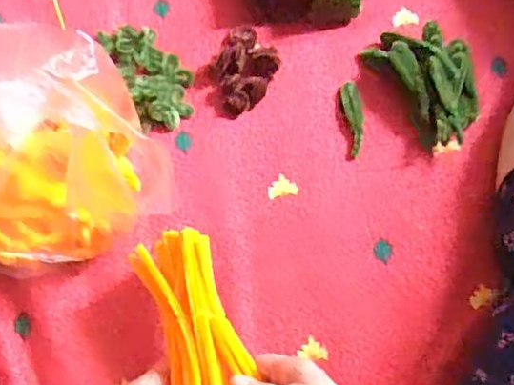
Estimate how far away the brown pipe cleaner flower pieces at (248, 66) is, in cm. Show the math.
Edges: (269, 45), (230, 117)
True span ≈ 7.7 cm
Span in the image = √((269 − 230)² + (117 − 45)²) = 82 px
Focal length ≈ 570 px
Distance from the camera = focal length × true span ÷ span in the image = 570 × 7.7 ÷ 82 = 53.5 cm
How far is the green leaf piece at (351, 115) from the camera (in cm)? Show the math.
Edges: (345, 83), (358, 155)
True span ≈ 7.0 cm
Span in the image = √((358 − 345)² + (155 − 83)²) = 73 px
Distance from the camera = focal length × true span ÷ span in the image = 570 × 7.0 ÷ 73 = 54.7 cm
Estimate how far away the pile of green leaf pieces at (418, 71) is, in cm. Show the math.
Edges: (381, 34), (462, 143)
True span ≈ 12.9 cm
Span in the image = √((462 − 381)² + (143 − 34)²) = 136 px
Distance from the camera = focal length × true span ÷ span in the image = 570 × 12.9 ÷ 136 = 54.1 cm
